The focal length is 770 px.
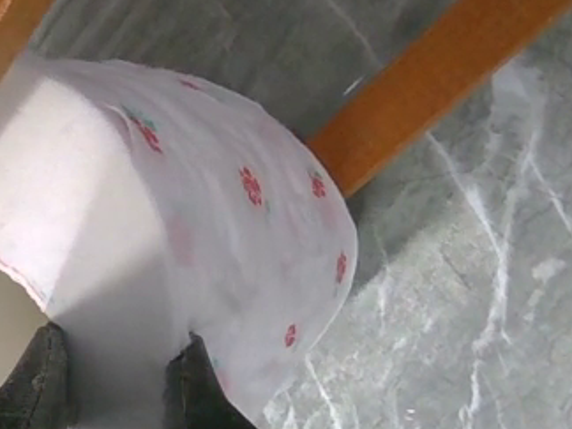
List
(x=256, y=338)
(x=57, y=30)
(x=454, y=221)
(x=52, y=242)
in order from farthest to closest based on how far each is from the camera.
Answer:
(x=57, y=30) → (x=454, y=221) → (x=256, y=338) → (x=52, y=242)

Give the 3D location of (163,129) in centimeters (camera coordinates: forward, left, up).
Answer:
(14.6, 2.4, 1.6)

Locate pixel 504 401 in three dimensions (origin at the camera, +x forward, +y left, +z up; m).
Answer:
(0.253, -0.067, -0.059)

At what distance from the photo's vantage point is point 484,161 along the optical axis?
0.785 ft

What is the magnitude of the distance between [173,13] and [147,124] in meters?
0.134

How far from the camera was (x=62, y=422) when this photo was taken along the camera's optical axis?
0.300 feet

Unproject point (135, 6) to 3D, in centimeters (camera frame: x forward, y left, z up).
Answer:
(26.9, 5.4, 7.4)

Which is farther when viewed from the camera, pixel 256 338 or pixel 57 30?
pixel 57 30

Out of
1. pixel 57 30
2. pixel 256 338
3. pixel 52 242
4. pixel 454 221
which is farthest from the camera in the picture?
pixel 57 30

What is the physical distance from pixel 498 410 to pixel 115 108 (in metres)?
0.174

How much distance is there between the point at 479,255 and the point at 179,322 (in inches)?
5.41

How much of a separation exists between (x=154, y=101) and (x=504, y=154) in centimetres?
12.1

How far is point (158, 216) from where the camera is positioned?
0.129 metres

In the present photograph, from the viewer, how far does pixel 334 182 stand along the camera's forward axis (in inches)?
9.10

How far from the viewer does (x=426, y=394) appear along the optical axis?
0.862ft

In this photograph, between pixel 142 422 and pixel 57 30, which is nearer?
pixel 142 422

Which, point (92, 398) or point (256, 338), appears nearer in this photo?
point (92, 398)

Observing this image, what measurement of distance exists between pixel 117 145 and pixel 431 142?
0.445ft

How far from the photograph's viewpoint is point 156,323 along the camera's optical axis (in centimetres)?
13.1

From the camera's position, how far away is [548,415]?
24.9 cm

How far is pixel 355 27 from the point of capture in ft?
0.797

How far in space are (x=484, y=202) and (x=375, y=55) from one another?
0.055m

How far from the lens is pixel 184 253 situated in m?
0.134
